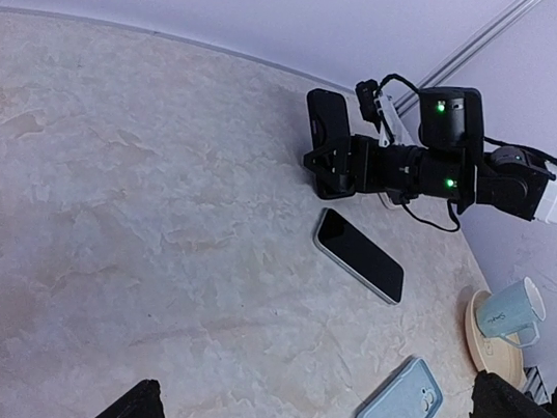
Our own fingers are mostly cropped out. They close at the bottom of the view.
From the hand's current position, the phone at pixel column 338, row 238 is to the right.
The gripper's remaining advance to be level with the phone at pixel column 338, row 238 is 33.9 cm.
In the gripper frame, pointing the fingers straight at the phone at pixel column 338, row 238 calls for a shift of 3.2 cm to the right and 13.4 cm down.
